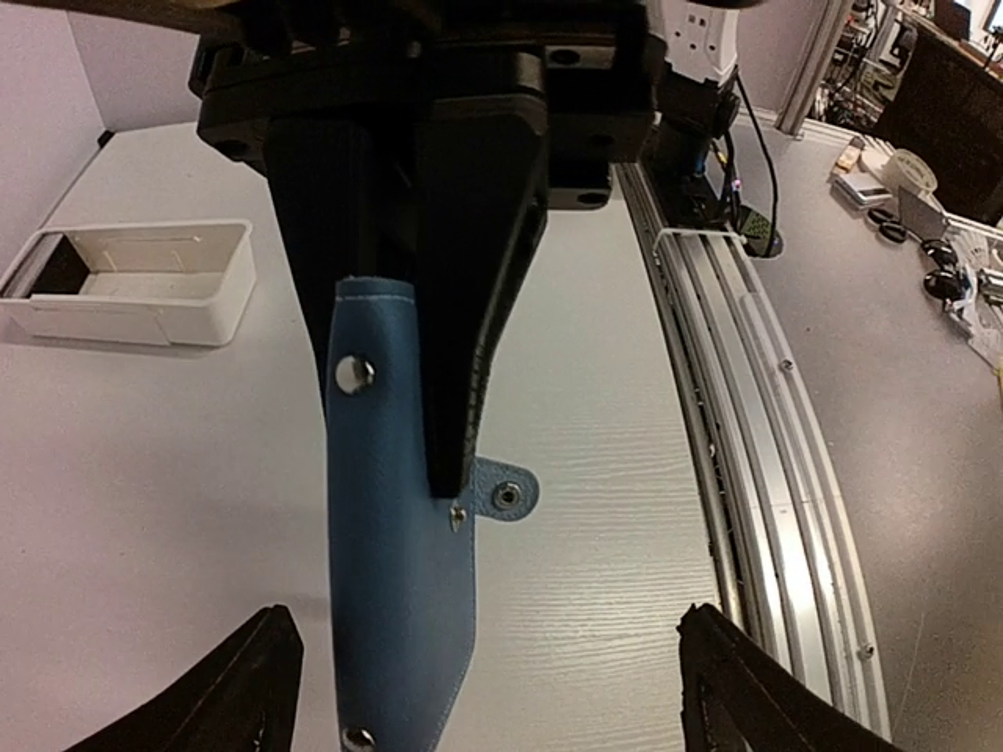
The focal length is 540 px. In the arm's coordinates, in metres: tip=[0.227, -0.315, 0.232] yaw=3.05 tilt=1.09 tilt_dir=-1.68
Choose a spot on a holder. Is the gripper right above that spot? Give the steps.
Holder: pixel (400, 580)
Going straight down, the gripper lands at: (468, 693)
Gap right in the image ≈ -0.016 m
Gap up in the image ≈ 0.009 m
Image right, in the arm's axes = (cos(yaw), sin(yaw)) = (cos(3.05), sin(3.05)) = (-0.996, 0.091)
Image up, in the arm's axes = (-sin(yaw), cos(yaw)) = (-0.091, -0.996)
Move = gap right * image right + gap up * image up = -0.016 * (-0.996, 0.091) + 0.009 * (-0.091, -0.996) = (0.015, -0.010) m
Goal = tip + move = (0.227, -0.315) + (0.015, -0.010) = (0.242, -0.325) m
Length of the move = sqrt(0.015^2 + (-0.010)^2) = 0.018 m
Lined up (within 0.02 m)? 0.018 < 0.02, so yes
